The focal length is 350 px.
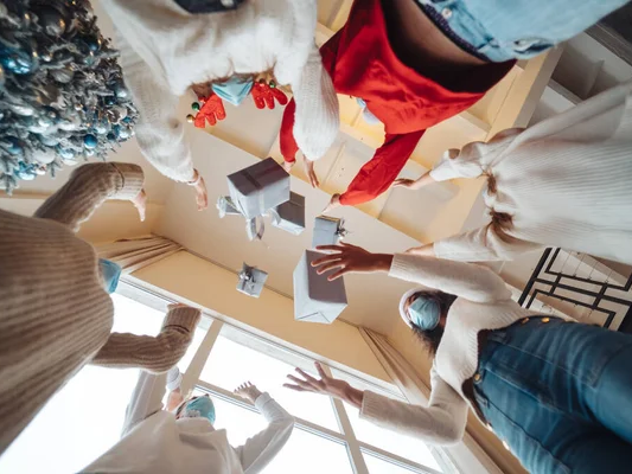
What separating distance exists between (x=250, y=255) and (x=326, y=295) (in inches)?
51.1

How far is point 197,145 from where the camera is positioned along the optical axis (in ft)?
7.69

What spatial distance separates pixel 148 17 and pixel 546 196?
3.12 feet

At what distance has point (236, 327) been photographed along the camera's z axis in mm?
2091

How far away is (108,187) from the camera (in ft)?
2.53

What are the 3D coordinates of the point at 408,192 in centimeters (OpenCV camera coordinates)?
(66, -32, 253)

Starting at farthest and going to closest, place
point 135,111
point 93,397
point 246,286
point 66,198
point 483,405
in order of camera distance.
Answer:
1. point 246,286
2. point 93,397
3. point 483,405
4. point 135,111
5. point 66,198

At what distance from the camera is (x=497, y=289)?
1160 mm

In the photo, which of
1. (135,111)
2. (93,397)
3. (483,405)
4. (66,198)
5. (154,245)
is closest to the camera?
(66,198)

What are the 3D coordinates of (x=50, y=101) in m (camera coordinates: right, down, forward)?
(-0.48, -0.25, 0.62)

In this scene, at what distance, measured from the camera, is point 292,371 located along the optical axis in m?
2.19

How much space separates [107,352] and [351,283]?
2.10 meters

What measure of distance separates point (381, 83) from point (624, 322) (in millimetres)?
1306

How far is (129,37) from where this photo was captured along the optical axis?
650 mm

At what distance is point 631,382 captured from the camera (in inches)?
28.1

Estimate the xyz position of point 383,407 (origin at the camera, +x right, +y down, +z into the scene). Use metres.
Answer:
(0.23, 0.57, 1.19)

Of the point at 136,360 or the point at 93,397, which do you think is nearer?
the point at 136,360

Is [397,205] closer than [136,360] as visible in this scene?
No

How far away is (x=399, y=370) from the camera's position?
2230 mm

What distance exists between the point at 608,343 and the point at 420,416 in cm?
60

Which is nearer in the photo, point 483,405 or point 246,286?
point 483,405

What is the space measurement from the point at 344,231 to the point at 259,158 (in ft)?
3.44

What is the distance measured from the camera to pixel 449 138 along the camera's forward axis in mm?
2361
